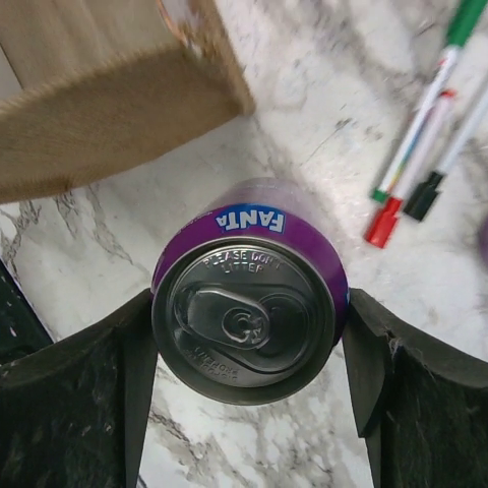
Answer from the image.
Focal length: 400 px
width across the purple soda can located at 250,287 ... 6.3 centimetres
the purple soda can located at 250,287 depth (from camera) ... 11.6 centimetres
